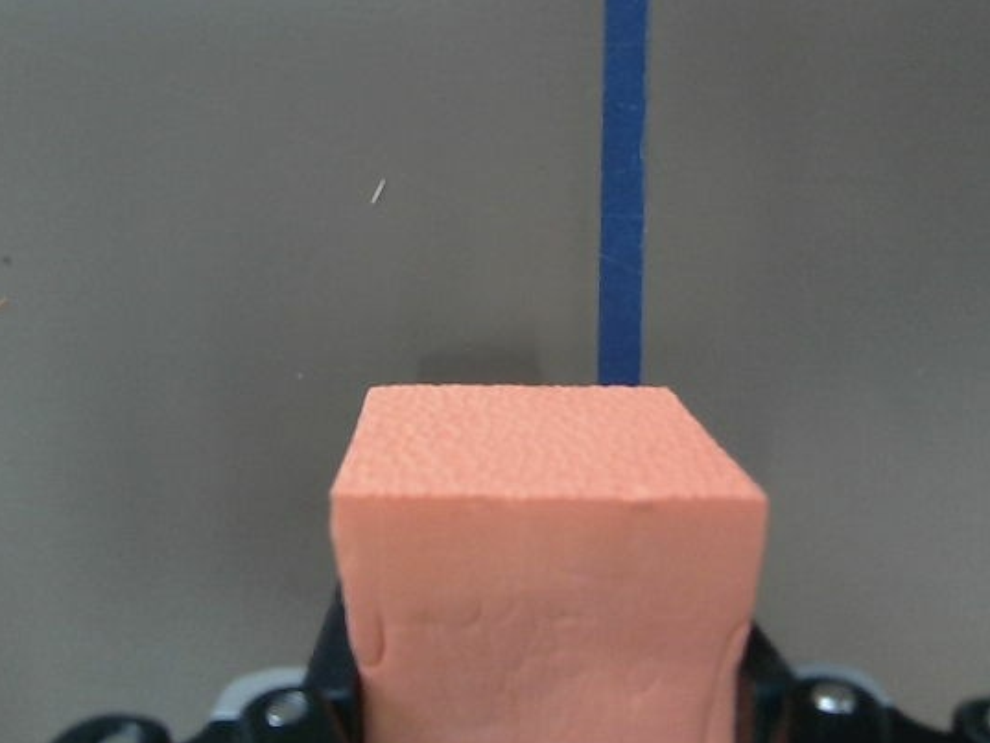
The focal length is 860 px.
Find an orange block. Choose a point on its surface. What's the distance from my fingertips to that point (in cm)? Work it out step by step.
Where the fingertips would meet: at (528, 617), depth: about 16.0 cm
Orange block: at (548, 546), depth: about 11.8 cm
Forward = object depth - fingertip depth = 11.8 - 16.0 = -4.2 cm
Right of the fingertips: about -0.1 cm
Down from the fingertips: about -2.5 cm
Straight-line distance = sqrt(forward^2 + right^2 + down^2) = sqrt((-4.2)^2 + (-0.1)^2 + (-2.5)^2) = 4.9 cm
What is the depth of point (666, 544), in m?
0.12
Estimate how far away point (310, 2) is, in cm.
19.1
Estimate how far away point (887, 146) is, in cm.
19.5
